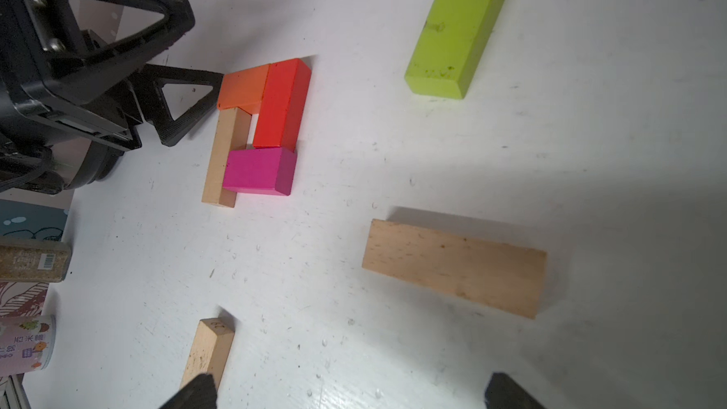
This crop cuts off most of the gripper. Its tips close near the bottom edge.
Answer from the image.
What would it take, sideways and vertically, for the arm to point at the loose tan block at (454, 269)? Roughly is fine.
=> Right by 4 centimeters; up by 2 centimeters
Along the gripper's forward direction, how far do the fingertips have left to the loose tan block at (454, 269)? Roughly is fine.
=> About 4 centimeters
